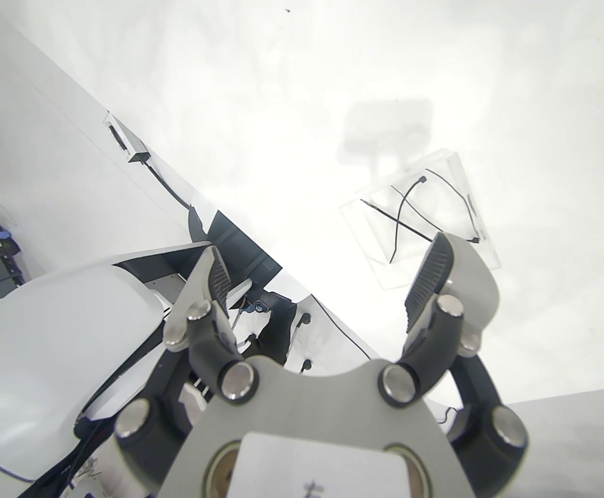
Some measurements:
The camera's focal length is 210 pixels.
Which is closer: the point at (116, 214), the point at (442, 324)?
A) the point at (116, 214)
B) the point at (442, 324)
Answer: B
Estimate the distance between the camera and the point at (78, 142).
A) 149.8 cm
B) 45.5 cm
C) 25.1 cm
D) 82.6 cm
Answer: A
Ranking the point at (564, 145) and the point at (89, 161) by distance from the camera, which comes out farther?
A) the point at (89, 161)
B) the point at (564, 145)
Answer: A
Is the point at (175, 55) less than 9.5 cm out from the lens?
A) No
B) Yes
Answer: A
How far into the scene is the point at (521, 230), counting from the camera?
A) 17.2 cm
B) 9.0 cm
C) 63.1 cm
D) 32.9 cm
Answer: A
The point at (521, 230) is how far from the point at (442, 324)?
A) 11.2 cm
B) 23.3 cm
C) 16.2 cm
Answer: C
